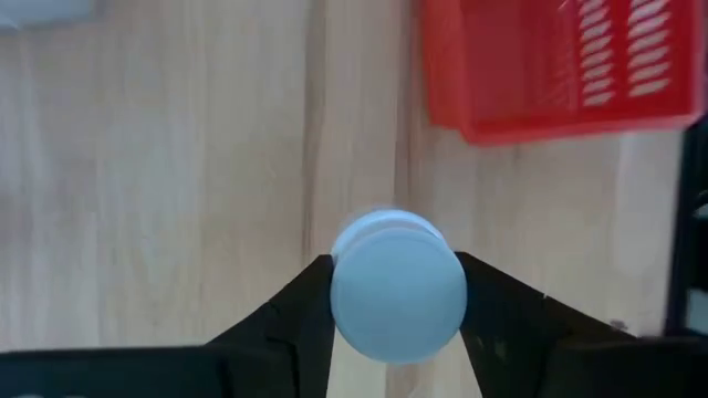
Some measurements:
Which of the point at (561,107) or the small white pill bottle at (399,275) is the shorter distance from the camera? the small white pill bottle at (399,275)
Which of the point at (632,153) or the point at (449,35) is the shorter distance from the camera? the point at (449,35)
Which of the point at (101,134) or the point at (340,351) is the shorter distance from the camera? the point at (101,134)
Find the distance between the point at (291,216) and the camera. 0.180 metres
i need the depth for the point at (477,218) 0.199 metres
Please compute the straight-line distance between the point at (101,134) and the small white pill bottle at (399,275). 0.154 metres
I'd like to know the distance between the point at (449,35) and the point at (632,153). 0.153 metres
